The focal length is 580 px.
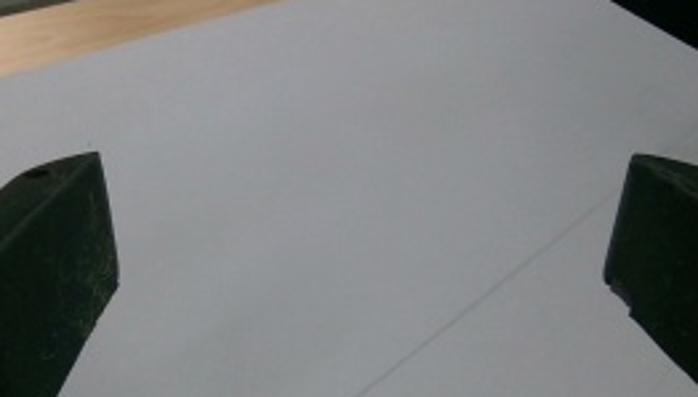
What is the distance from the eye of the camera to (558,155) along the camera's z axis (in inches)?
16.64

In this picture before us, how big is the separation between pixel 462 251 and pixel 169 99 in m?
0.212

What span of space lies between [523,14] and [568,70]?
0.088 m

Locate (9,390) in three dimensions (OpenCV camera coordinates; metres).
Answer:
(-0.041, 0.023, 0.066)

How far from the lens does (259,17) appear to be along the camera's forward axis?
472mm

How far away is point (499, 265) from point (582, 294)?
0.164ft

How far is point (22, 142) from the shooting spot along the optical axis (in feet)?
1.085

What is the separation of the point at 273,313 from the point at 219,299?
0.027 metres

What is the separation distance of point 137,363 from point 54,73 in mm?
227

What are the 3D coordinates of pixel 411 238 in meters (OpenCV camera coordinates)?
(0.036, 0.023, 0.335)

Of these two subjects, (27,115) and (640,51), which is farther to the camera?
(640,51)

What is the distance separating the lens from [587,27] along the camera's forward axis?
580 mm

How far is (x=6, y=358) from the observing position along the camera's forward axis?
0.215 feet

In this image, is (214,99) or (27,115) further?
(214,99)

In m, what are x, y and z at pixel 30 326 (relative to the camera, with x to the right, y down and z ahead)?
(-0.041, 0.016, 0.071)

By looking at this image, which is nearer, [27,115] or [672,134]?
[27,115]

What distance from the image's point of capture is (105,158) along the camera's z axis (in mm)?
333

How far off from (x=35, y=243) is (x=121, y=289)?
0.713 ft

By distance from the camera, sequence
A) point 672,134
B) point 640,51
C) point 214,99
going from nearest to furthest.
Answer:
point 214,99 < point 672,134 < point 640,51

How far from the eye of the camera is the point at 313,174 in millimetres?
355

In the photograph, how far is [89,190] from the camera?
8.7 cm

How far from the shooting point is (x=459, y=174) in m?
0.385

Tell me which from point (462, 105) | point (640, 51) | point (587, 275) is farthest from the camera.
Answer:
point (640, 51)
